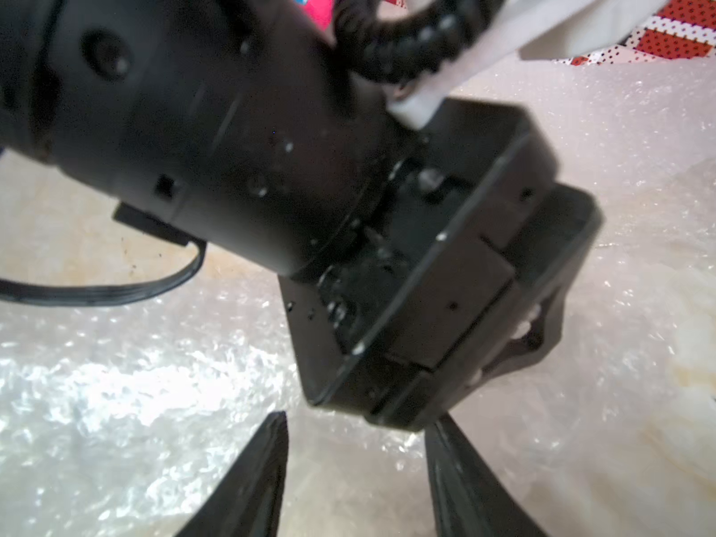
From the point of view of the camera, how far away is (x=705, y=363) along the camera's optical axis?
19.5cm

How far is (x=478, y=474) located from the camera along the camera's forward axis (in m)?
0.07

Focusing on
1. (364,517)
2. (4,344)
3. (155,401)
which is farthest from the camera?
(4,344)

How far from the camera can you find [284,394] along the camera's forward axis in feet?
0.61

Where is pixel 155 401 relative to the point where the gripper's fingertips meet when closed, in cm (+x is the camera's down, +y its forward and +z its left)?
(2.7, 8.8, 12.4)

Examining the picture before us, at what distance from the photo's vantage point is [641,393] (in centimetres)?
18.6

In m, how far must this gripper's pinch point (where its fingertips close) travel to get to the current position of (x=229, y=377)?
0.13

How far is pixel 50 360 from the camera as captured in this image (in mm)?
198

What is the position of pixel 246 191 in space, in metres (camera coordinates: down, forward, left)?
(-0.015, 0.062, 0.023)

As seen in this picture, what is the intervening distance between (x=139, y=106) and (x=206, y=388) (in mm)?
178

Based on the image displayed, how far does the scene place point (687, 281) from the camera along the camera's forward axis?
0.23 metres

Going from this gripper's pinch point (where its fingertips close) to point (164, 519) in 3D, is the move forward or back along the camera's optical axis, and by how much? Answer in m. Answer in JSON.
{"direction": "forward", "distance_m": 0.056}

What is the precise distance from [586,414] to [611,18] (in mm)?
192

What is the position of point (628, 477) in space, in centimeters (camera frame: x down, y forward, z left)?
(10.3, 16.3, -14.3)

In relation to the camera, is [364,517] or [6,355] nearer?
[364,517]

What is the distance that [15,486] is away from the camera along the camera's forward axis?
0.16 m

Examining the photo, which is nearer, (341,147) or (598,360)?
(341,147)

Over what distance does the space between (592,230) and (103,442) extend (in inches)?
9.66

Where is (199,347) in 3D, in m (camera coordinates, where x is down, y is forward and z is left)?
(0.051, 0.204, 0.109)

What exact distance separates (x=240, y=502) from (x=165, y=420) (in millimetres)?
148

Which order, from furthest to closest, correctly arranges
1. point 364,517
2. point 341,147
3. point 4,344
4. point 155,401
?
1. point 4,344
2. point 155,401
3. point 364,517
4. point 341,147

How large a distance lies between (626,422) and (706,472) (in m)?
0.04

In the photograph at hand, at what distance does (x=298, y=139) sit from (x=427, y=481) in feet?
0.57

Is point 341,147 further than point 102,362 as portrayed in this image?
No

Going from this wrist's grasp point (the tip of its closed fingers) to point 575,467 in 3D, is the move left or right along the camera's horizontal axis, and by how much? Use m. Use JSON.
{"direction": "right", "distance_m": 0.118}

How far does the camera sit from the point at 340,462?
16.7 cm

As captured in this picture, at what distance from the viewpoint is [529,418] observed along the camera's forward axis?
179 millimetres
